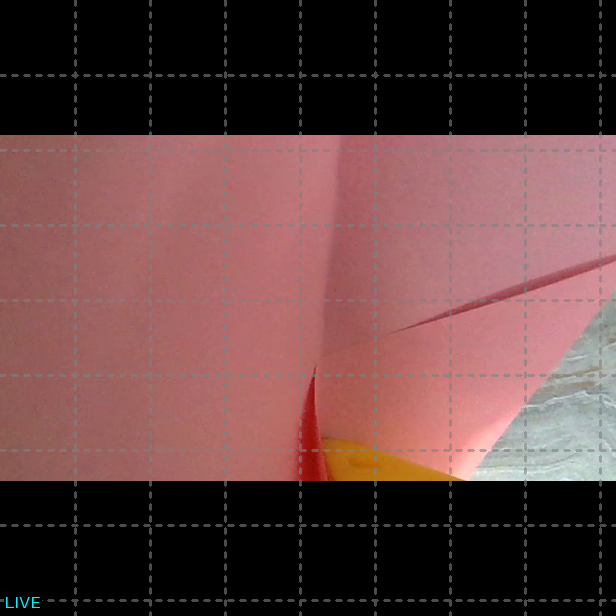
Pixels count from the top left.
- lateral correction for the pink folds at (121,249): left by 0.023m
